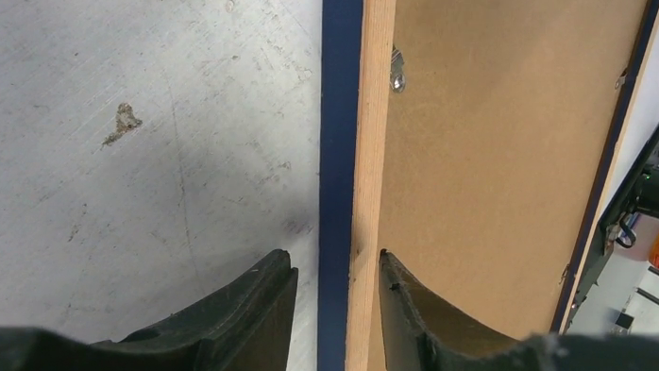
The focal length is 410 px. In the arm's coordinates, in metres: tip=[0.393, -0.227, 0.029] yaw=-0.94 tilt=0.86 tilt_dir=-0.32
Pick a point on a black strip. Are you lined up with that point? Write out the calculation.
Black strip: at (337, 49)
Spot straight below the gripper: (303, 241)
Error right in the image ≈ 0.013 m
Error up in the image ≈ 0.070 m
Image right, in the arm's axes = (cos(yaw), sin(yaw)) = (cos(-0.94), sin(-0.94)) = (0.590, -0.808)
Image up, in the arm's axes = (-sin(yaw), cos(yaw)) = (0.808, 0.590)
Move = error right × image right + error up × image up = 0.013 × (0.590, -0.808) + 0.070 × (0.808, 0.590) = (0.064, 0.031) m
Goal = tip + move = (0.393, -0.227) + (0.064, 0.031) = (0.457, -0.196) m
Length of the move = √(0.064² + 0.031²) = 0.071 m
Lined up (within 0.02 m)? 0.071 ≥ 0.02, so no
